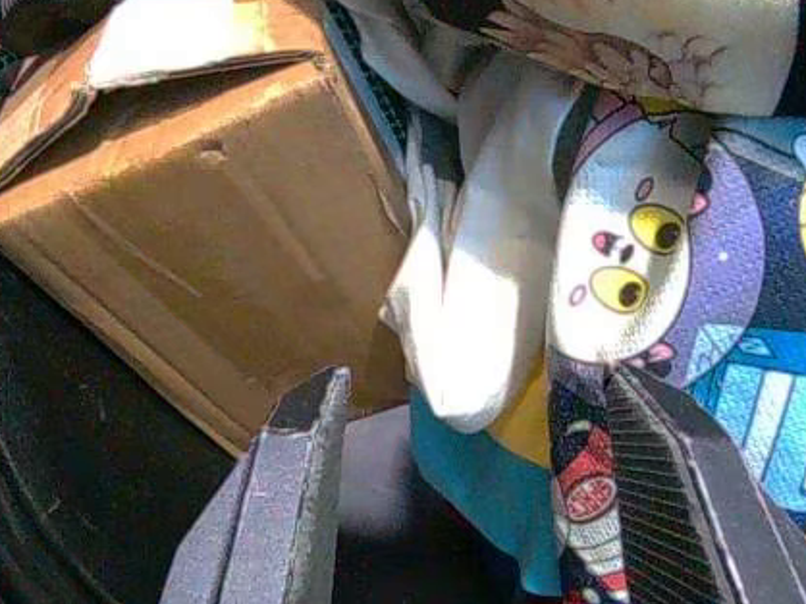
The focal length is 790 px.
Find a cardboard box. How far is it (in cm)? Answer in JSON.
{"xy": [186, 172], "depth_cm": 19.9}
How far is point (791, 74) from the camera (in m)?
0.14
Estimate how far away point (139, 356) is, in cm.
24.6
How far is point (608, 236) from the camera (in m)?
0.18
